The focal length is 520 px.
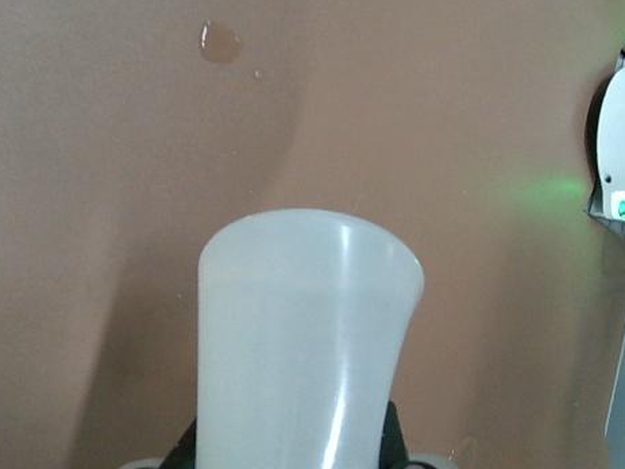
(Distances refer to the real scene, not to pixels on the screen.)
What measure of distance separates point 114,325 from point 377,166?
0.606 feet

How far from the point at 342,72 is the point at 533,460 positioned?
0.45 metres

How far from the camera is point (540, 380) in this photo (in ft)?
1.71

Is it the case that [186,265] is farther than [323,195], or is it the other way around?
[323,195]

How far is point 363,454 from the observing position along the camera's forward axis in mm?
124

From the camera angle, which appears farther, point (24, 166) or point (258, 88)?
point (258, 88)

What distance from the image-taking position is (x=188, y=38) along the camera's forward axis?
249 mm

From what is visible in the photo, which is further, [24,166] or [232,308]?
[24,166]

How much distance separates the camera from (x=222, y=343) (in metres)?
0.13

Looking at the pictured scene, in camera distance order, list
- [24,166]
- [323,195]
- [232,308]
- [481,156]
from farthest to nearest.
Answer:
[481,156]
[323,195]
[24,166]
[232,308]

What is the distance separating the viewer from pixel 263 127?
281mm

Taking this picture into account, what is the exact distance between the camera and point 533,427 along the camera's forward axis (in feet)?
1.71

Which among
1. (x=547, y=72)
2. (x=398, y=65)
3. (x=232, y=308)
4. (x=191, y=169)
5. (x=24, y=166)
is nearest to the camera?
(x=232, y=308)

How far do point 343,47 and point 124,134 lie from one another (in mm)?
141

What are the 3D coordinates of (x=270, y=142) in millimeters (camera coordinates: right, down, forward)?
(-23, -50, 285)

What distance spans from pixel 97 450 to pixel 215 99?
0.17 meters

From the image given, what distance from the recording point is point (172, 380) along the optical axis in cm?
26.3

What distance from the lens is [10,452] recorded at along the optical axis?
0.22 m

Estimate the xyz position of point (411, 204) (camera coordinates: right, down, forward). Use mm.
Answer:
(69, -21, 362)

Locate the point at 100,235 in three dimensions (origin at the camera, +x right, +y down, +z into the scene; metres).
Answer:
(-0.094, 0.001, 0.234)

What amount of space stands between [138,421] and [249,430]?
0.15m

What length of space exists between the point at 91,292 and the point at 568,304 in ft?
1.59

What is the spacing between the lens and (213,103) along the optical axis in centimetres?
26.1
